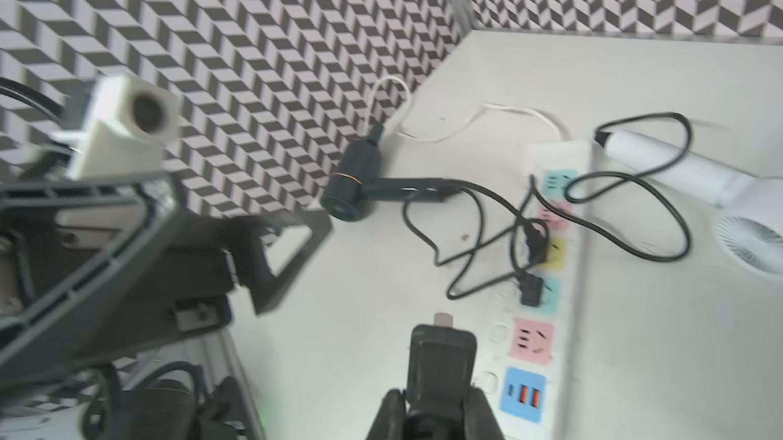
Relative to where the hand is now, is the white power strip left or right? right
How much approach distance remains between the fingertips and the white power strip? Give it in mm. approximately 157 mm
